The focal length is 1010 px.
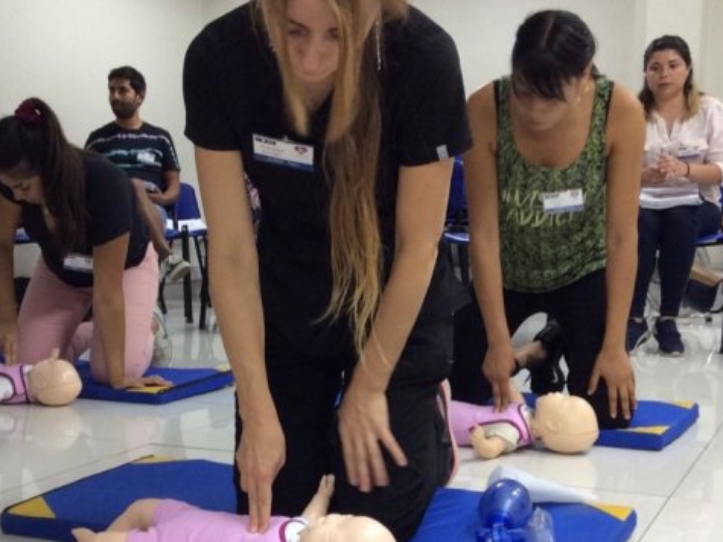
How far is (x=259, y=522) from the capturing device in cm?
143

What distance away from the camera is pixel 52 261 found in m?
3.16

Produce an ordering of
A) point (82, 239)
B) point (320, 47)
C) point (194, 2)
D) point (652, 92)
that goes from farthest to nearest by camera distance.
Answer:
1. point (194, 2)
2. point (652, 92)
3. point (82, 239)
4. point (320, 47)

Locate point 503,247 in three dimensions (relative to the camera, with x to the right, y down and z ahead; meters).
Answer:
(0.36, -0.06, 2.59)

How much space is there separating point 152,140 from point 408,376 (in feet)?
12.7

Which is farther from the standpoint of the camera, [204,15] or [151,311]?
[204,15]

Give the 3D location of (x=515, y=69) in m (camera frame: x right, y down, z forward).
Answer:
(0.33, -0.44, 2.22)

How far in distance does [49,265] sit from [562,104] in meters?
1.79

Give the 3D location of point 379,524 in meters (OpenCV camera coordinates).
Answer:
(0.03, 0.37, 1.45)

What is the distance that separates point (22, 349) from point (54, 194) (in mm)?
672

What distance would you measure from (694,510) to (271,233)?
97cm

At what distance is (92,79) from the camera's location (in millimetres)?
6282

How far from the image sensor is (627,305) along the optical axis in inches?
94.4

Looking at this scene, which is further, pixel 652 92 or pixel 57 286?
pixel 652 92

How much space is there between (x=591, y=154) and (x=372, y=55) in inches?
45.0

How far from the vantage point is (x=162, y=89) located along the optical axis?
6932 millimetres

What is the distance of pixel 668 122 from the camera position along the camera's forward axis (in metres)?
4.22

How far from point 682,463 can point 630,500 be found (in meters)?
0.35

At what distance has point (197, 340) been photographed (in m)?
4.41

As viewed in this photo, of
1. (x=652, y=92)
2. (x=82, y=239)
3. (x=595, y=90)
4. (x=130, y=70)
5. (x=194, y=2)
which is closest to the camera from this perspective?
(x=595, y=90)

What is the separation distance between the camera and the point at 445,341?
171 cm

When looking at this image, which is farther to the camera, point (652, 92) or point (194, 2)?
point (194, 2)

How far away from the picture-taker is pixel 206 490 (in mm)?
1870
